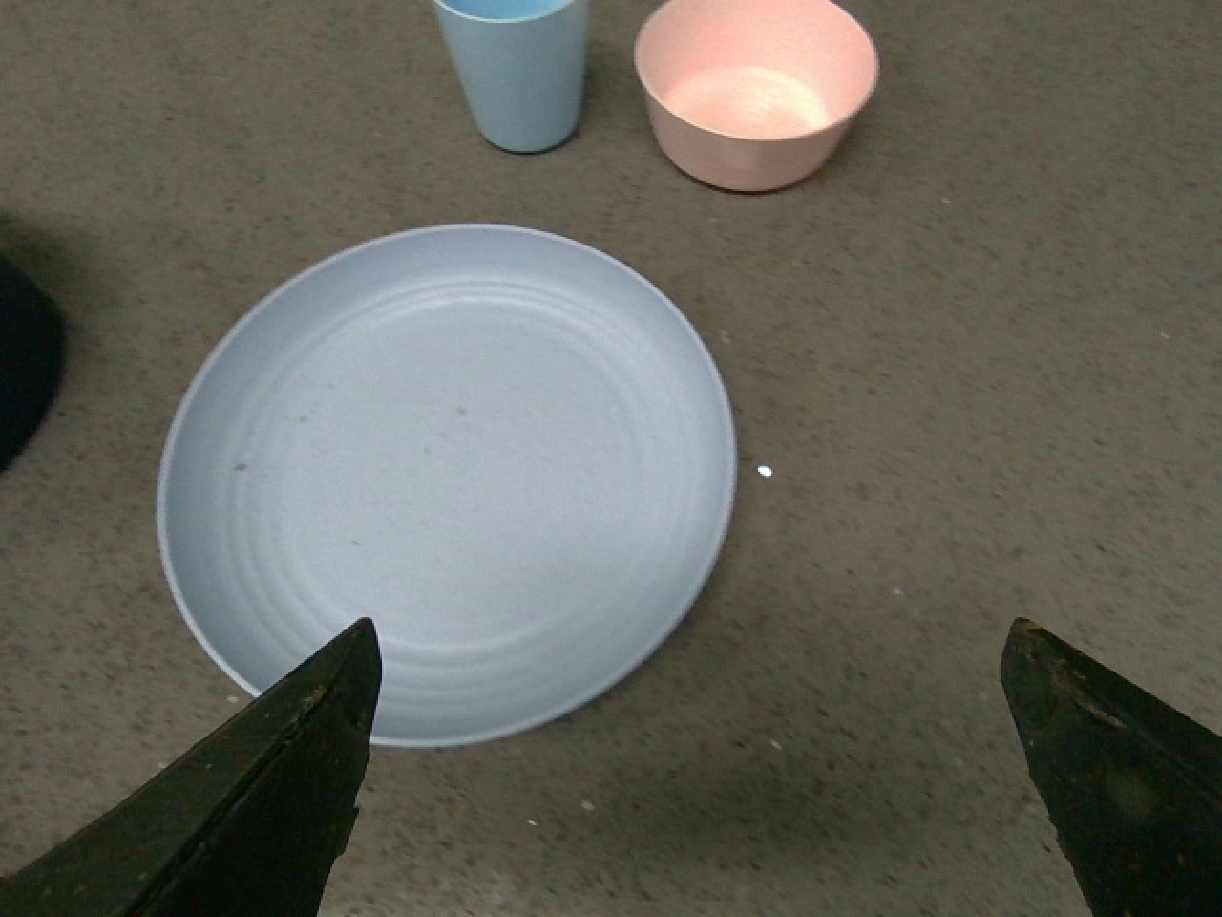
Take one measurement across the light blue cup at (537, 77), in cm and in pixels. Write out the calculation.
Real size ≈ 6.1 cm
Endpoints: (459, 77), (583, 77)
Size in the image = 583 − 459 = 124 px
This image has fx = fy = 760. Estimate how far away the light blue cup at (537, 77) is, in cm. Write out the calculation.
Depth = focal length × real size ÷ size in the image = 760 × 6.1 ÷ 124 = 37.4 cm
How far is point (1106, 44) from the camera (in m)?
0.442
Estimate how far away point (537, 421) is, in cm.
32.4
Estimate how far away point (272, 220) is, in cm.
39.0
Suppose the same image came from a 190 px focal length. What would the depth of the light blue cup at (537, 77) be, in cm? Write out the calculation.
Depth = focal length × real size ÷ size in the image = 190 × 6.1 ÷ 124 = 9.3 cm
